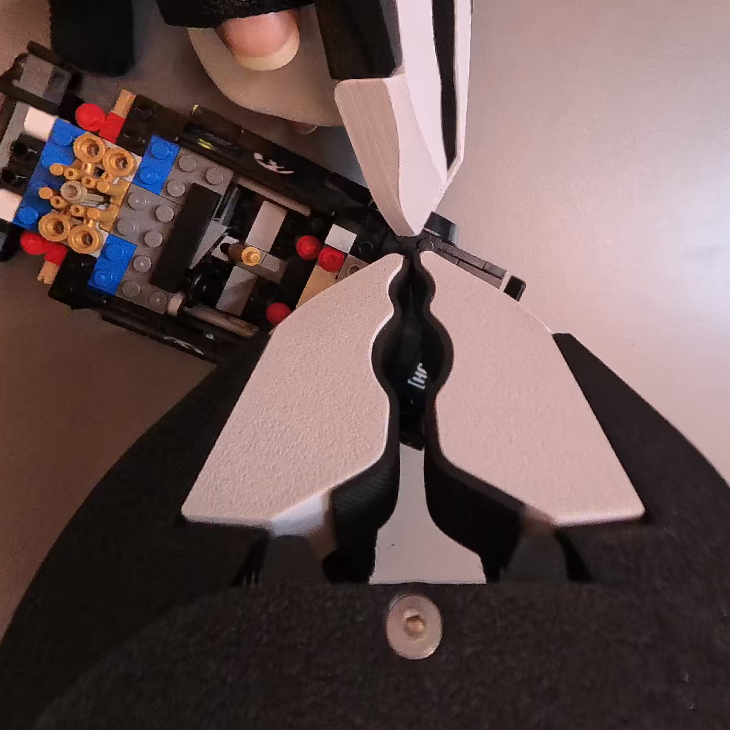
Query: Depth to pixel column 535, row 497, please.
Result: Maybe 6.8 cm.
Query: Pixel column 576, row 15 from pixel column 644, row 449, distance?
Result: About 16.2 cm, straight-line.
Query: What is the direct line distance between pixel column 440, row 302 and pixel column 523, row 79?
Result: Estimated: 11.0 cm.
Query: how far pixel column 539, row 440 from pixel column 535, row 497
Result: Looks like 1.0 cm.
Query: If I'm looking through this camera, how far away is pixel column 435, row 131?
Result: About 10.7 cm from the camera.
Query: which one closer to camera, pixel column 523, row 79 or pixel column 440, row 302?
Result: Pixel column 440, row 302 sits closer.
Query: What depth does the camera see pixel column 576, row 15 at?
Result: That's 14.8 cm.
